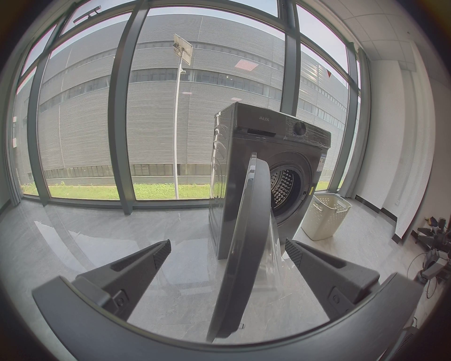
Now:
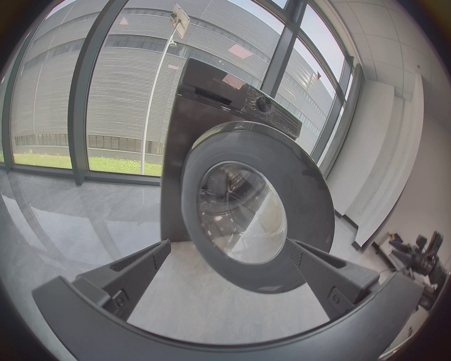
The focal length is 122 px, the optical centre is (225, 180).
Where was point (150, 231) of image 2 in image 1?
[205, 251]
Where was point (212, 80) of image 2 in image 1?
[259, 120]
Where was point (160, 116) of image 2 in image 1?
[197, 145]
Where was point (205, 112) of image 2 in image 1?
[256, 147]
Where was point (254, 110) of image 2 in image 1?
[293, 136]
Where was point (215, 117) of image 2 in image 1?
[264, 149]
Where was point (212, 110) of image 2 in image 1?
[261, 144]
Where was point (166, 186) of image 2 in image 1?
[228, 212]
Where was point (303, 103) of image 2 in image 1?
[322, 104]
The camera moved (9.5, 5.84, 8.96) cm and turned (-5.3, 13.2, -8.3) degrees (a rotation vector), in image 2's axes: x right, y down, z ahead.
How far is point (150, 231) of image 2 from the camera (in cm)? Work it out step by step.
Match in image 1: (205, 251)
Lens distortion: too large to triangulate
Depth ≈ 62.3 cm
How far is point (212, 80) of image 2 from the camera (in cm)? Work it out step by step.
Match in image 1: (259, 120)
Lens distortion: too large to triangulate
Depth ≈ 29.3 cm
